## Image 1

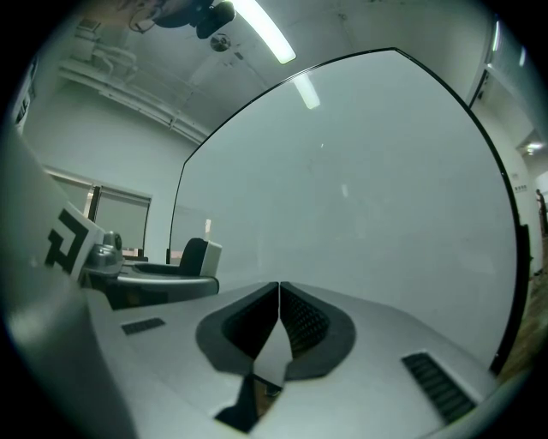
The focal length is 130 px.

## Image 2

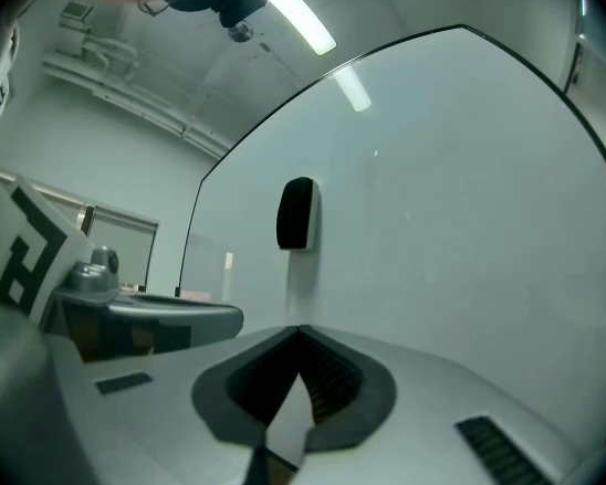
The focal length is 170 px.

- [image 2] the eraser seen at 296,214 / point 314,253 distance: 2.3in
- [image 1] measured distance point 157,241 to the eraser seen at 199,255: 77.2in
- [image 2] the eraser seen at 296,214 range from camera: 8.9in
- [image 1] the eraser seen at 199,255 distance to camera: 4.9in
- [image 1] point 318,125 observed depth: 8.7in
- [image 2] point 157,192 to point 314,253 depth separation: 47.8in
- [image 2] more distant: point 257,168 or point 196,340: Point 257,168
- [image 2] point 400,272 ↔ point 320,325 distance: 4.6in
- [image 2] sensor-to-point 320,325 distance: 7.9in
